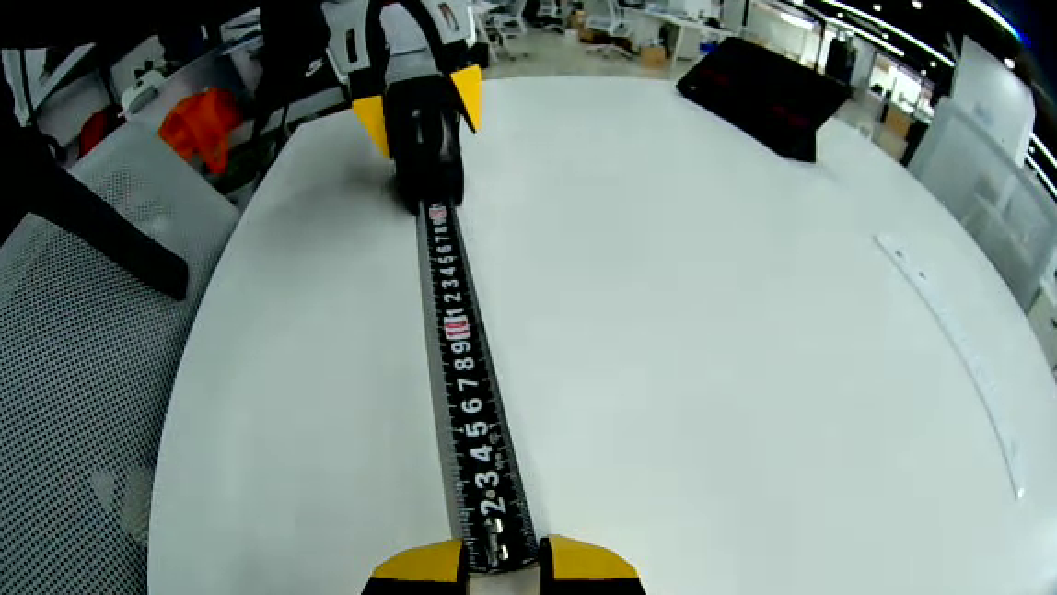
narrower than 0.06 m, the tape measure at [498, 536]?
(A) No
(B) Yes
B
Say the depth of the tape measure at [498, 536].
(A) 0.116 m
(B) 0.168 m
A
